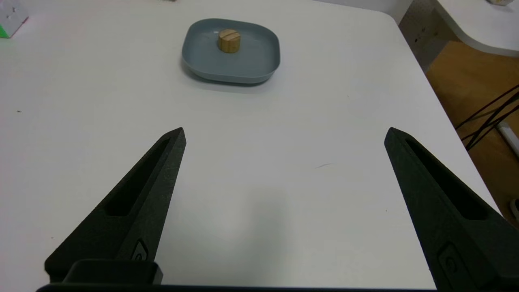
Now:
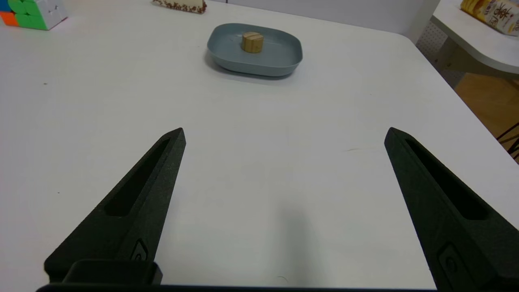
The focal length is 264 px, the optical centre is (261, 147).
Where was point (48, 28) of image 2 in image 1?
[9, 36]
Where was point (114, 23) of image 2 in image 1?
[81, 23]
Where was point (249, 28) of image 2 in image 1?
[226, 23]
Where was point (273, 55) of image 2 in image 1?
[250, 55]
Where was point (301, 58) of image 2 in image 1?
[278, 63]
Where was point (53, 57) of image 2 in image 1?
[22, 75]
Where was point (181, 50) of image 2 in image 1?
[155, 55]
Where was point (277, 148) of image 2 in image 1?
[253, 169]
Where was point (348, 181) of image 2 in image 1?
[318, 200]
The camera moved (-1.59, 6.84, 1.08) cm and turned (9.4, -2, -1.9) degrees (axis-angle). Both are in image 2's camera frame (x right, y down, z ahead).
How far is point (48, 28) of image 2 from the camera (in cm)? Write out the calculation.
In image 1: (9, 36)
Lens distortion: small
With the camera's turn undone = (9, 36) rotated by (-9.4, 2, 1.9) degrees = (42, 79)
Disparity in y = 79 - 28 = 51 px
Pixels from centre = 79 - 147 = -68 px
Depth = (focal length * move down - pixels from centre * move ahead) / disparity = (264 * 6.84 - (-68) * 1.08) / 51 = (1805.76 - (-73.44)) / 51 = 1879.2 / 51 = 36.8 cm
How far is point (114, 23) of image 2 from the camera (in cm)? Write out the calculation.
In image 1: (81, 23)
Lens distortion: small
With the camera's turn undone = (81, 23) rotated by (-9.4, 2, 1.9) degrees = (108, 69)
Disparity in y = 69 - 23 = 46 px
Pixels from centre = 69 - 147 = -78 px
Depth = (focal length * move down - pixels from centre * move ahead) / disparity = (264 * 6.84 - (-78) * 1.08) / 46 = (1805.76 - (-84.24)) / 46 = 1890 / 46 = 41.1 cm
